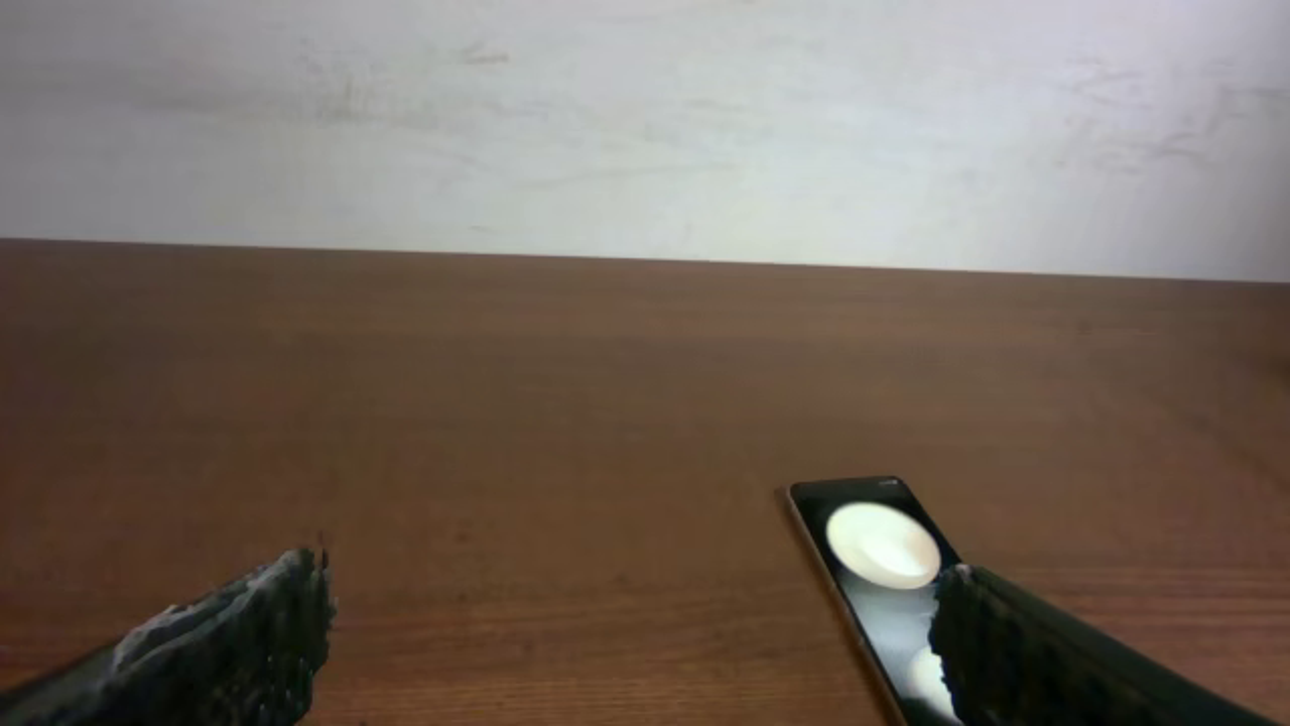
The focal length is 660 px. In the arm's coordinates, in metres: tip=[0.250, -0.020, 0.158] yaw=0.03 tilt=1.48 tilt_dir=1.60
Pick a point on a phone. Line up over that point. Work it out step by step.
Phone: at (883, 553)
Where the gripper would land: below the picture
Offset right in the picture ≈ 0.130 m
Offset up in the picture ≈ 0.167 m
Picture right, in the arm's axes = (cos(yaw), sin(yaw)) = (cos(0.03), sin(0.03)) = (1.000, 0.030)
Picture up, in the arm's axes = (-sin(yaw), cos(yaw)) = (-0.030, 1.000)
Move = offset right × picture right + offset up × picture up = 0.130 × (1.000, 0.030) + 0.167 × (-0.030, 1.000) = (0.125, 0.171) m
Goal = tip + move = (0.250, -0.020) + (0.125, 0.171) = (0.375, 0.151) m
Length of the move = √(0.125² + 0.171²) = 0.212 m
Lined up already (within 0.02 m)? 0.212 ≥ 0.02, so no
